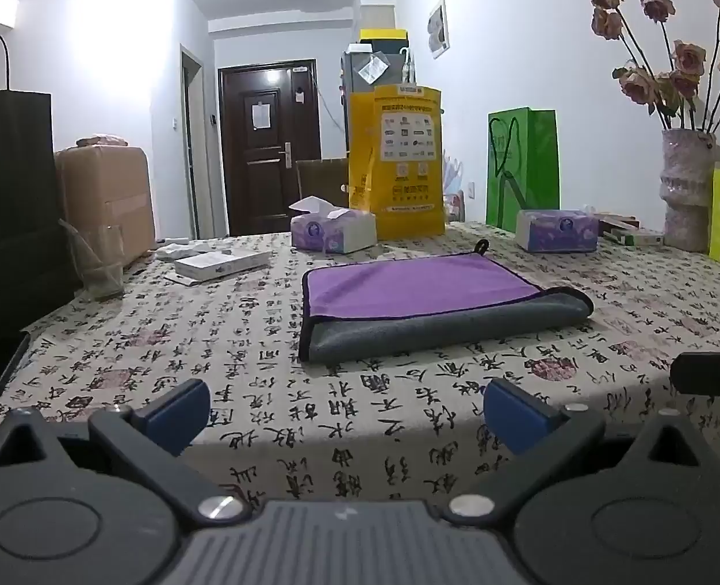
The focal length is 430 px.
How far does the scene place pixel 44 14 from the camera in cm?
220.6

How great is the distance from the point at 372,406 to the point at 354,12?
194.78 inches

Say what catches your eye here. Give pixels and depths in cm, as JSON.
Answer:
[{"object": "desk", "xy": [637, 353], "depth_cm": 32.8}, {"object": "green bag", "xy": [522, 169], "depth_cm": 83.1}, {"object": "yellow bag", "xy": [398, 157], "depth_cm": 79.6}, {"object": "white flat box", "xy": [223, 261], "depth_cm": 65.3}, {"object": "towel", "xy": [425, 291], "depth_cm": 52.3}]

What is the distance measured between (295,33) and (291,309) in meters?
5.063

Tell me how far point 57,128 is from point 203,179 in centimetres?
182.1

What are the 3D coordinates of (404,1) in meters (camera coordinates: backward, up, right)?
(-3.064, 2.490, 0.401)

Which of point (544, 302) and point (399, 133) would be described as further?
point (399, 133)

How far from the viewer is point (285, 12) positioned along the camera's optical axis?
4165 millimetres

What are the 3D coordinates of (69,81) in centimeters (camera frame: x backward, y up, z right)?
(-242.7, 159.7, -221.6)

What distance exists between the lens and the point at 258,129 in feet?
15.499

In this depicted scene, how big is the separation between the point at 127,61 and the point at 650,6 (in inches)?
127.23

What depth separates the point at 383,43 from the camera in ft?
10.381

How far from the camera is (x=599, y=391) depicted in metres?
0.283

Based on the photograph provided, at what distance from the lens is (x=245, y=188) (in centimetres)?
487.8

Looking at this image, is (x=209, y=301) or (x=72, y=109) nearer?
(x=209, y=301)

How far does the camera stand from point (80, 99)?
2.490m

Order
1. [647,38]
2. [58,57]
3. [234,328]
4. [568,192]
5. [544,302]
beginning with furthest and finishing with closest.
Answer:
[58,57], [568,192], [647,38], [234,328], [544,302]

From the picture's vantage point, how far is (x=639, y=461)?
0.210 ft
